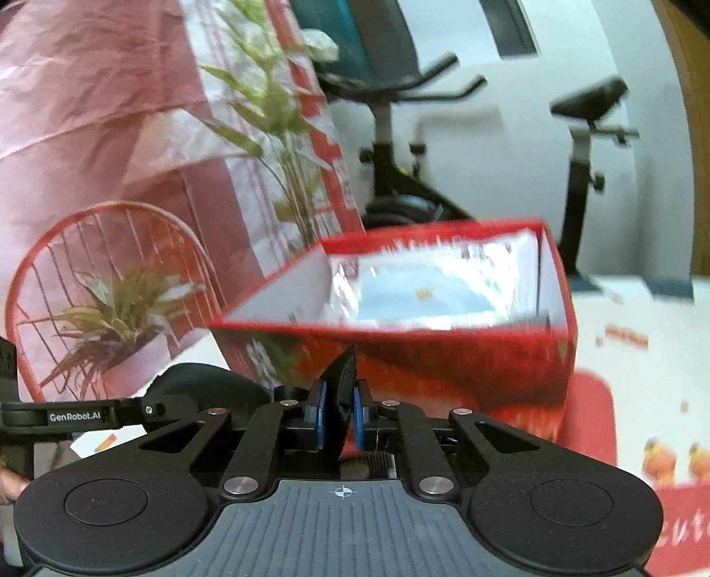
From the lens, the spot at pixel [277, 88] is about 67.6cm away.
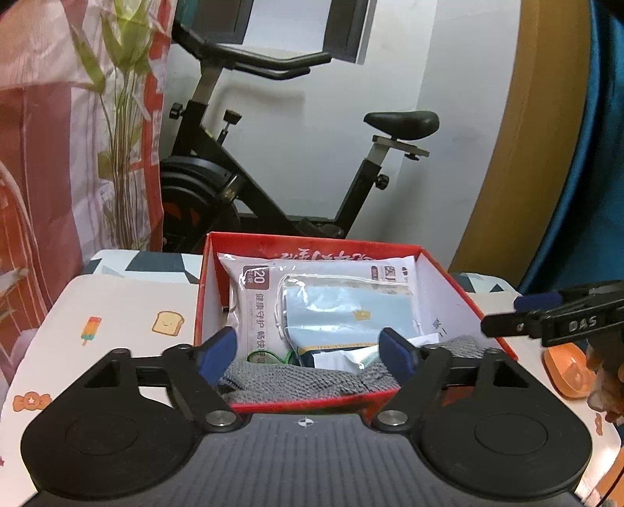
From the lens, the spot at pixel [412, 62] is about 94.7cm away.
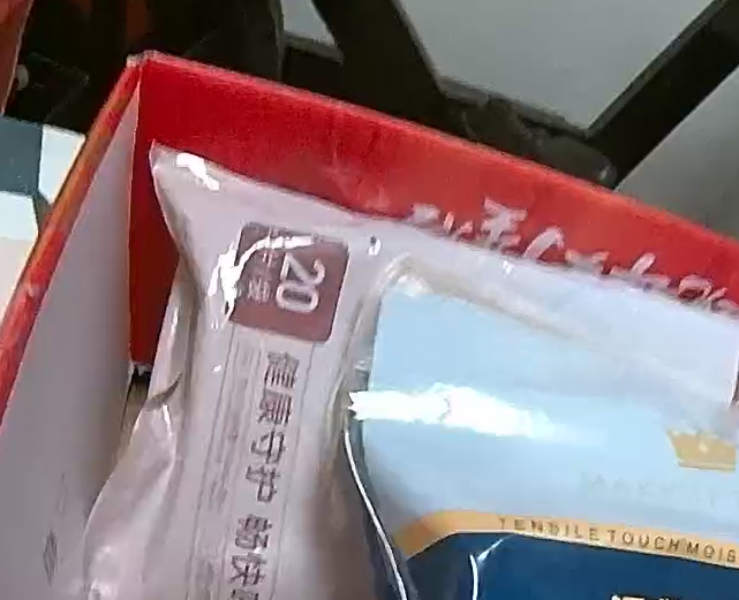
From the lens, the spot at pixel [272, 265] is about 23.2cm away.
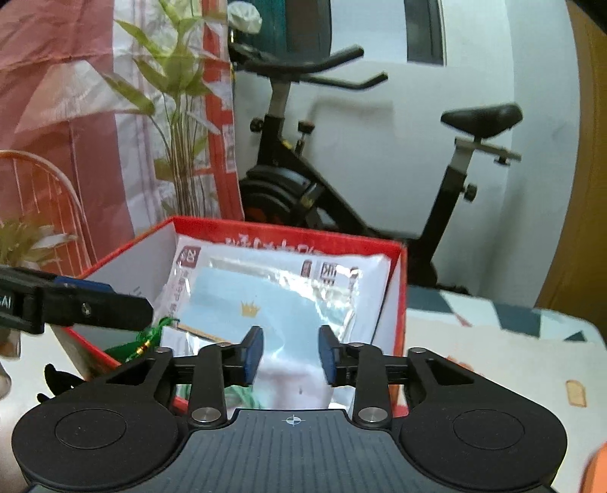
From the lens, the spot at pixel [149, 244] is about 33.4cm away.
